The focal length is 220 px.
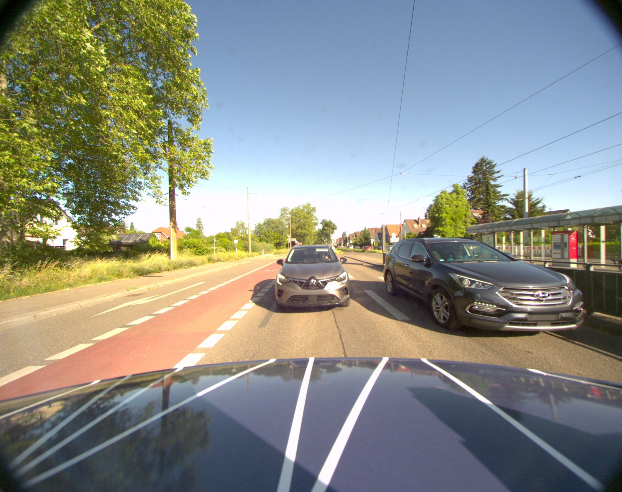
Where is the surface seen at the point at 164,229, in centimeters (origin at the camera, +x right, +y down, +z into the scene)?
(-4431, -563, 6527)

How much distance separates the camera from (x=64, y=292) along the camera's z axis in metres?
7.94

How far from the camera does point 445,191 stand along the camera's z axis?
43.3 metres

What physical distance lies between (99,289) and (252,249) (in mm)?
28869

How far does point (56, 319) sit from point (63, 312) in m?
0.27

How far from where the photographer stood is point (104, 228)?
1466 cm

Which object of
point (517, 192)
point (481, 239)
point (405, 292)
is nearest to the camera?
point (405, 292)

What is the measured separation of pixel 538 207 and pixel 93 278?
223ft

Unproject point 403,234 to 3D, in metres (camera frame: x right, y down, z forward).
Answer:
(30.86, -4.68, 73.76)

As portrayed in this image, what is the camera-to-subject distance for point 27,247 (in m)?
9.33

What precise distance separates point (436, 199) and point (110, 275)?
46019mm

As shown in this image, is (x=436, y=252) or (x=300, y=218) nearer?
(x=436, y=252)

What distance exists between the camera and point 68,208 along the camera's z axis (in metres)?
14.1

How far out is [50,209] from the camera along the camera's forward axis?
8.21 meters

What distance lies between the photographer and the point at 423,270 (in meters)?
4.66

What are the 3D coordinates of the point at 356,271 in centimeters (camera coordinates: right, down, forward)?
(273, 143, 1359)

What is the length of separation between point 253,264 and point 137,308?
14514 mm

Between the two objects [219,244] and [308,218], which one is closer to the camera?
[219,244]

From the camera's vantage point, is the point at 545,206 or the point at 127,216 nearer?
the point at 127,216

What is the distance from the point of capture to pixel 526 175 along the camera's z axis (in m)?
26.1

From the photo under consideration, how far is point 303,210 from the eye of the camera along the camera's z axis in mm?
79591

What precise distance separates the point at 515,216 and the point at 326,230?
43.2 m

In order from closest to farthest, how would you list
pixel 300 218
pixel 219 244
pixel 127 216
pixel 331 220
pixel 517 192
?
pixel 127 216 < pixel 219 244 < pixel 517 192 < pixel 331 220 < pixel 300 218
